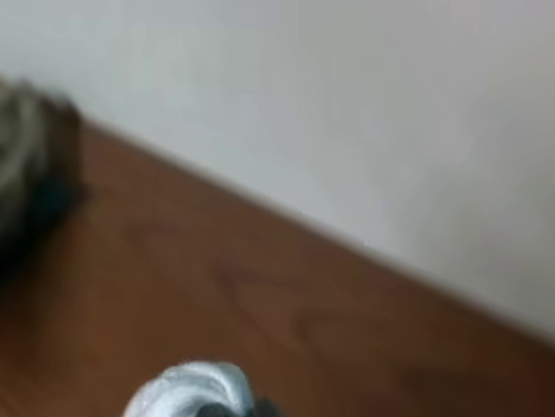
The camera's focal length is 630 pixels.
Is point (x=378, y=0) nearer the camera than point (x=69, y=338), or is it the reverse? point (x=378, y=0)
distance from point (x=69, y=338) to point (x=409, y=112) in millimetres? 369mm
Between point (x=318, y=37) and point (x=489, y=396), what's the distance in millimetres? 343mm
